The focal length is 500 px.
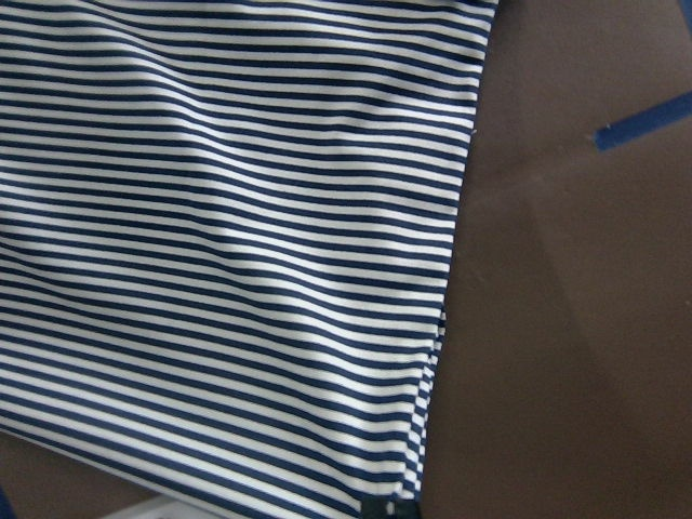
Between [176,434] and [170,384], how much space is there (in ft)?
0.072

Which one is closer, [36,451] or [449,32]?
[449,32]

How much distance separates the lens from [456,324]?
0.230 metres

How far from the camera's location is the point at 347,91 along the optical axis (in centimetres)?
23.2

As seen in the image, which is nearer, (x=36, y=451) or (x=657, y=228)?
(x=657, y=228)

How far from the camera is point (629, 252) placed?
22.5 cm

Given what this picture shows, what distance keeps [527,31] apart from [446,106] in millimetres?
47

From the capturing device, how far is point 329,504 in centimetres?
20.5

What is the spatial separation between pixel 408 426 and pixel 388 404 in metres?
0.012

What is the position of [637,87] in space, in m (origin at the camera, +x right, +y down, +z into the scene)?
(0.128, -0.075, 0.220)

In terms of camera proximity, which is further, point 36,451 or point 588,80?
point 36,451

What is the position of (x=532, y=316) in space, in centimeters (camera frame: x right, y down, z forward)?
(8.4, 2.7, 22.8)

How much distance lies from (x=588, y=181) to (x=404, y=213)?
0.083 m

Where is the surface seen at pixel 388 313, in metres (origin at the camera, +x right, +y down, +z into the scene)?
(0.019, 0.025, 0.228)

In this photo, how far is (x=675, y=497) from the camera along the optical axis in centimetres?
22.4

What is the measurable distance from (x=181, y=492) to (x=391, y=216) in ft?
0.499

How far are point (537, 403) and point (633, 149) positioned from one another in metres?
0.122

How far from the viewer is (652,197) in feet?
0.731

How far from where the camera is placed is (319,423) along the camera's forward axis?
0.215 metres

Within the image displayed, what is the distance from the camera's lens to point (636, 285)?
226 millimetres

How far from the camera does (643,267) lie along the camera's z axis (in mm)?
225
